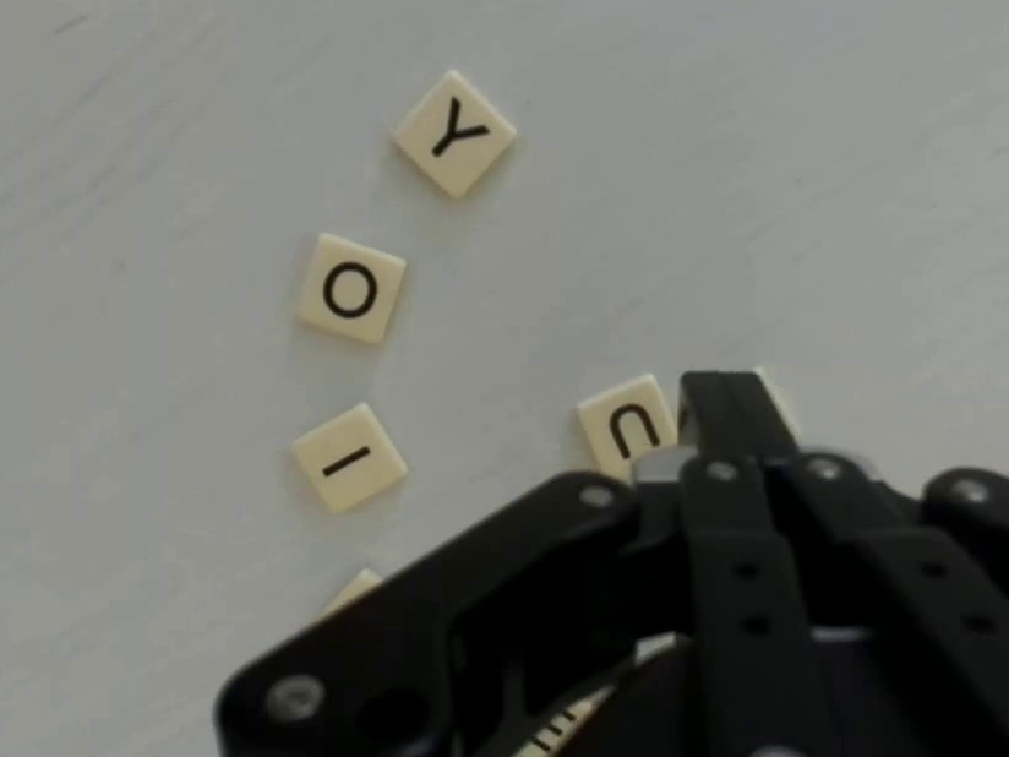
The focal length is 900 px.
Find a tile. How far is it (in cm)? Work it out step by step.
Location: (453, 134)
Opposite edges: (419, 101), (489, 168)
Size in the image = √((489 − 419)² + (168 − 101)²) = 97 px
Actual size ≈ 1.9 cm
Distance from the camera = focal length × actual size ÷ size in the image = 900 × 1.9 ÷ 97 = 17.6 cm
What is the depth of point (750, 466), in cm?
12.9
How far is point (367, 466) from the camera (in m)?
0.192
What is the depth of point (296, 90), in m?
0.179
